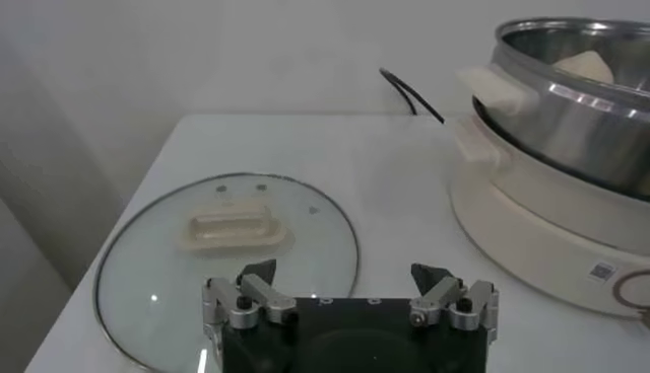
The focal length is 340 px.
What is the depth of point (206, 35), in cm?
55.7
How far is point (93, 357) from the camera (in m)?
0.288
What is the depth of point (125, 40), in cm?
55.2
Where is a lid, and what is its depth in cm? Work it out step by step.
Location: (240, 219)
Edge pixels: (100, 324), (336, 205)
Size in pixels = √((336 − 100)² + (324 − 205)²) = 264 px
True size ≈ 28.2 cm
Distance = focal length × true size / size in pixels = 340 × 28.2 / 264 = 36.3 cm
